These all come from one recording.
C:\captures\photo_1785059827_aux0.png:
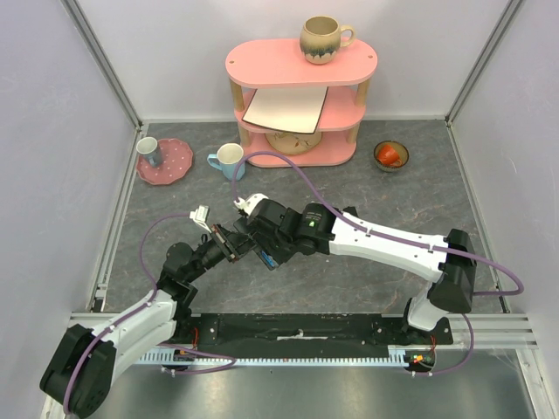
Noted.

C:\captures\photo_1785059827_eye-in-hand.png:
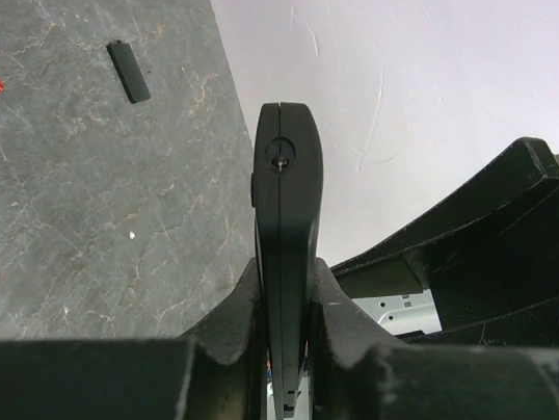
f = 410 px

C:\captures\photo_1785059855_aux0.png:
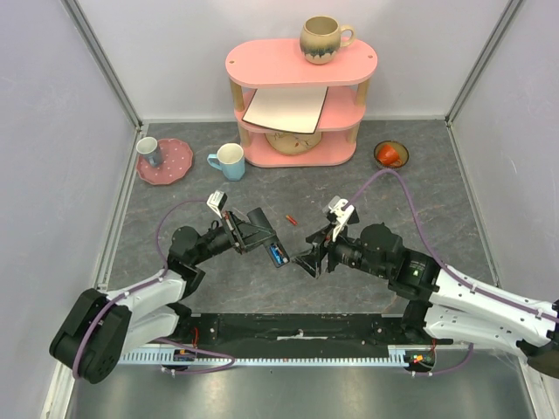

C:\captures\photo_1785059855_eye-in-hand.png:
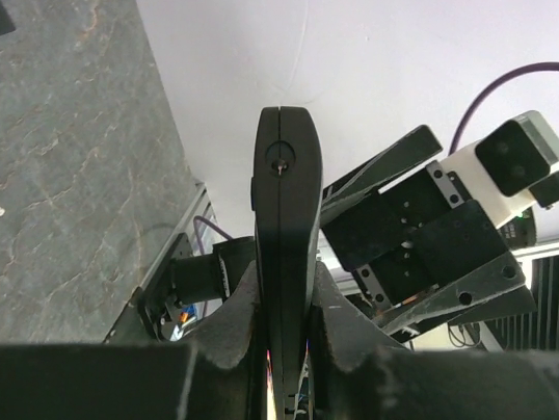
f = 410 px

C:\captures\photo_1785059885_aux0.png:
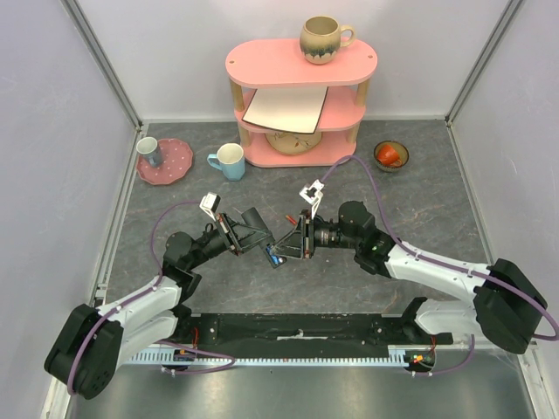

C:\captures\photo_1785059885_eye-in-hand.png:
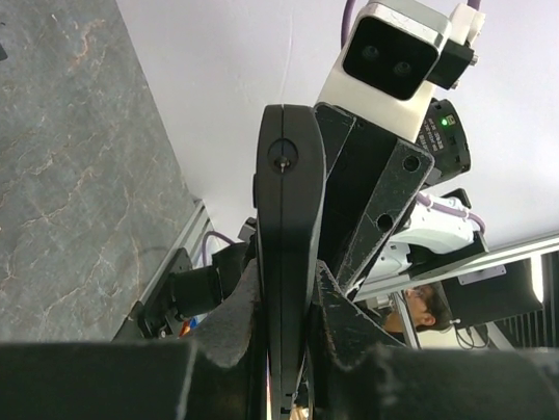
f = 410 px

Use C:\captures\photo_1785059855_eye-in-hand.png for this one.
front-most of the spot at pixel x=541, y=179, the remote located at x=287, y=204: The remote located at x=287, y=204.
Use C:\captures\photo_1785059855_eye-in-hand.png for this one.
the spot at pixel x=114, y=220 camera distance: 0.456 meters.
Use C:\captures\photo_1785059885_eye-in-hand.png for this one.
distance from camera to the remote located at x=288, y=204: 0.082 meters.
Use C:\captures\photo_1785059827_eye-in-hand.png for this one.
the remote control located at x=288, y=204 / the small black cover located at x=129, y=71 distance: 0.389 meters.
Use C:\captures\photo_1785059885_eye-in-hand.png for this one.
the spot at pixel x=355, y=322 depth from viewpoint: 0.090 meters.
